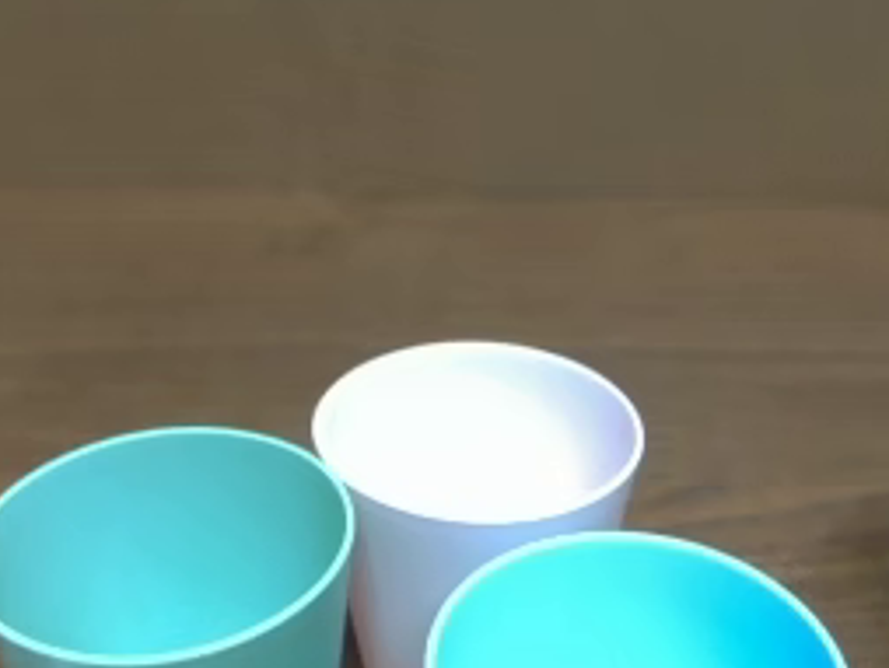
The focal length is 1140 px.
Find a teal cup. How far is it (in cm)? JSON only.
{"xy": [155, 554], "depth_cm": 27.6}
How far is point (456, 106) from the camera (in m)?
0.563
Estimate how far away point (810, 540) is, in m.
0.370
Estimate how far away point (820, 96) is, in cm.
56.4
